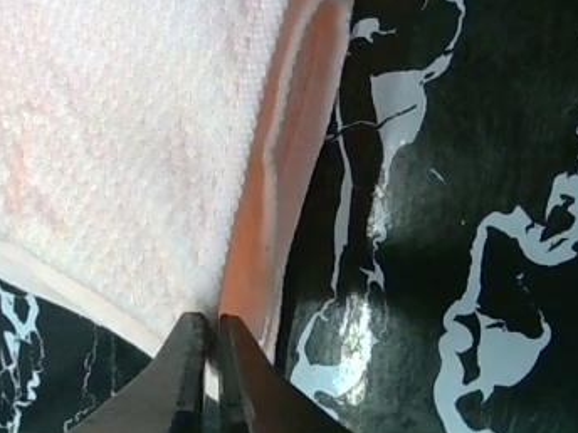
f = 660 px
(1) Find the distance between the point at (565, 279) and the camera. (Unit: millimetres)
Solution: 146 millimetres
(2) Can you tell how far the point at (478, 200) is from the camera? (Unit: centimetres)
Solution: 15.2 centimetres
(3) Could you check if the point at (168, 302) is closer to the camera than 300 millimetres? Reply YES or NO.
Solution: YES
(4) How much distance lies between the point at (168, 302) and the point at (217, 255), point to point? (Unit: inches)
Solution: 1.1 inches
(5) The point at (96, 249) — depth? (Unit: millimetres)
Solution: 182 millimetres
